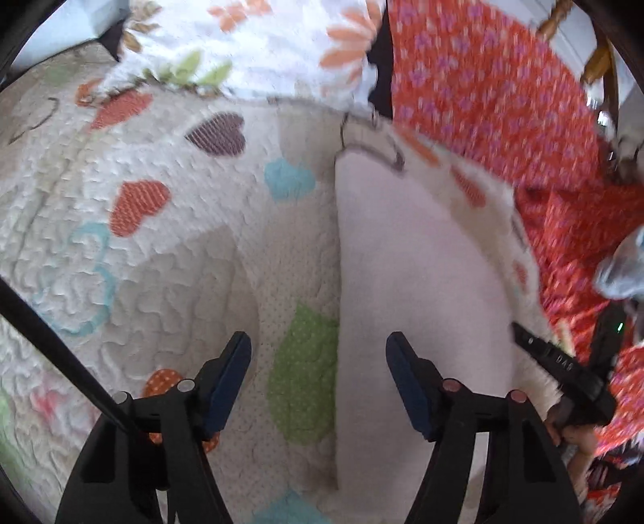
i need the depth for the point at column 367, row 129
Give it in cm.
~31.0 centimeters

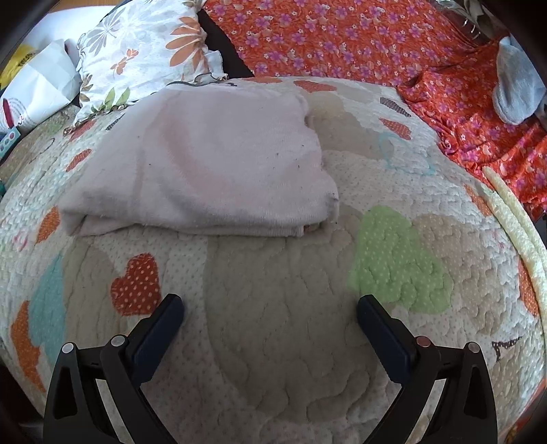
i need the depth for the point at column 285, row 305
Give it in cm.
~10.8 centimeters

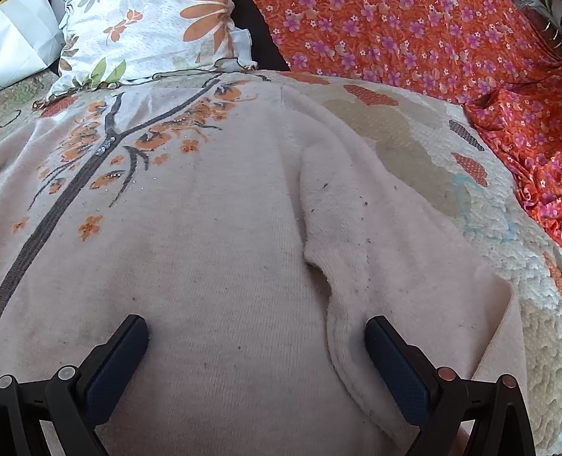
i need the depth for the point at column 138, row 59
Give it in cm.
~33.0 centimeters

